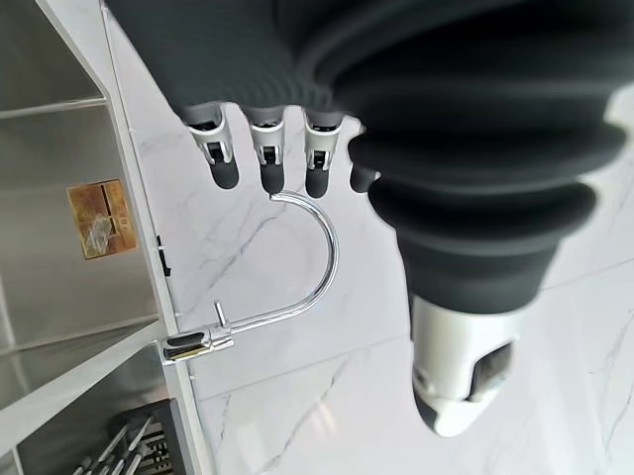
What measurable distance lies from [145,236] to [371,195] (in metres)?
0.52

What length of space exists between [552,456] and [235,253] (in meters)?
0.90

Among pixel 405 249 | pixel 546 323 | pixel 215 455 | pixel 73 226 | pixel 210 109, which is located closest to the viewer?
pixel 405 249

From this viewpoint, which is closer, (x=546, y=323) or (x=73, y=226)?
(x=73, y=226)

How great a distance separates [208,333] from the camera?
0.46 metres

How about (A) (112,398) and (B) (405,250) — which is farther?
(A) (112,398)

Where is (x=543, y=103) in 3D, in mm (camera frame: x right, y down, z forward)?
(32, -22, 43)

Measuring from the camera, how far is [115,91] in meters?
0.55

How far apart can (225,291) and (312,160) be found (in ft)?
1.61

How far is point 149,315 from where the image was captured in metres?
0.46

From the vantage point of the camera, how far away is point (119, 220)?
1.526 ft

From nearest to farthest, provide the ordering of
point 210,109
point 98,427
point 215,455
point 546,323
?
point 210,109, point 98,427, point 215,455, point 546,323

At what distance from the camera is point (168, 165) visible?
1.928 feet

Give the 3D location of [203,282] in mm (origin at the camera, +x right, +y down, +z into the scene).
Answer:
(-227, 51, 589)

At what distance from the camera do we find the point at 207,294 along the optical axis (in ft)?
1.93

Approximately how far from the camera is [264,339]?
609 millimetres

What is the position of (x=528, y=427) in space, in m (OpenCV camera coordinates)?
(0.500, 0.411, 0.726)

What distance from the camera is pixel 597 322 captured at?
2.590 feet

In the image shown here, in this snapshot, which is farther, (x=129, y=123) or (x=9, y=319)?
(x=129, y=123)

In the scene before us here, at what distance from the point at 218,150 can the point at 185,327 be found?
20.15 inches

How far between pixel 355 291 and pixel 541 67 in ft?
2.06

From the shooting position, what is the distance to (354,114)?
65 mm

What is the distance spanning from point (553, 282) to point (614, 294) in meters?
0.21
